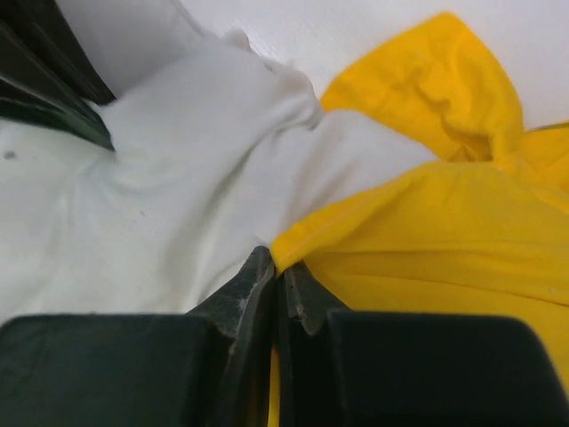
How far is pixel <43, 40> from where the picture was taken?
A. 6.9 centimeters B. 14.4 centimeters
B
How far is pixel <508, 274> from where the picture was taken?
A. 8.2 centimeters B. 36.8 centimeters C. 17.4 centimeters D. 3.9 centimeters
C
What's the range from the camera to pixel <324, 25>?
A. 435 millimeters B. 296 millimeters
B
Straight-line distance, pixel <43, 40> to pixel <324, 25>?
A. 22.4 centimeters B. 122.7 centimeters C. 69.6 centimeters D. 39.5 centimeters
A
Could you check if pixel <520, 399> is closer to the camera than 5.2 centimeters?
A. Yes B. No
A
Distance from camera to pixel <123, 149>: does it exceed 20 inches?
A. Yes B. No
B
